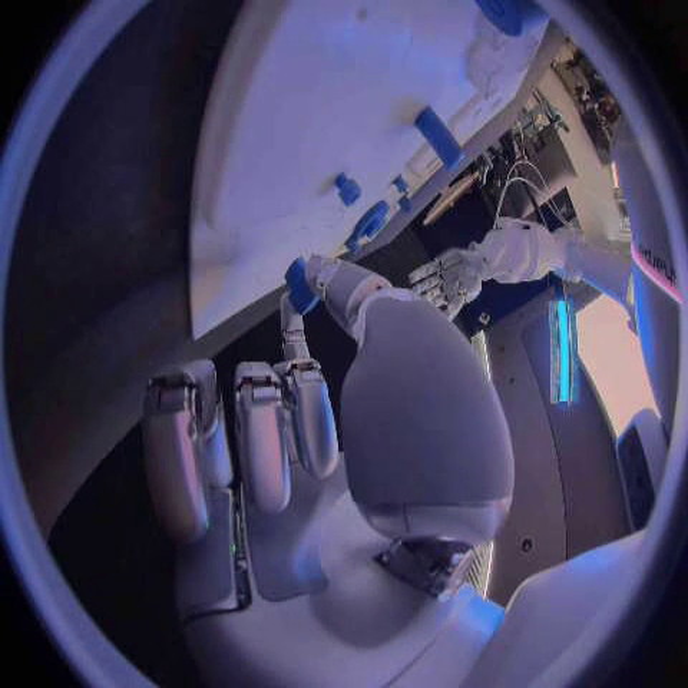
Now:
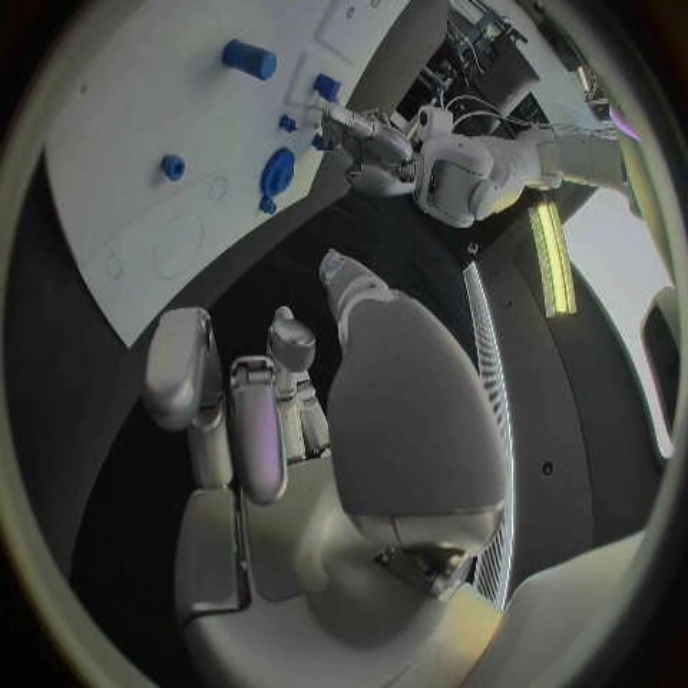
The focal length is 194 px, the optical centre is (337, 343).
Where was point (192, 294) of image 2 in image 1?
[260, 301]
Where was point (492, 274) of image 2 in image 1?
[499, 348]
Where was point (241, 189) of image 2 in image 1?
[345, 224]
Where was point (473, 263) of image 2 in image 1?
[482, 332]
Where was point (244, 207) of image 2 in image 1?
[337, 239]
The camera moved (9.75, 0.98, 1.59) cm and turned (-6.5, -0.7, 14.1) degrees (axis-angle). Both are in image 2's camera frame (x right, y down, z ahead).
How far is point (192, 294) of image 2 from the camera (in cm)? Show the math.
Match in image 1: (260, 301)
Lens distortion: too large to triangulate
Estimated depth ≈ 23.5 cm
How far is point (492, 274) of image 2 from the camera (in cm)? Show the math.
Match in image 1: (499, 348)
Lens distortion: too large to triangulate
Estimated depth ≈ 197.8 cm
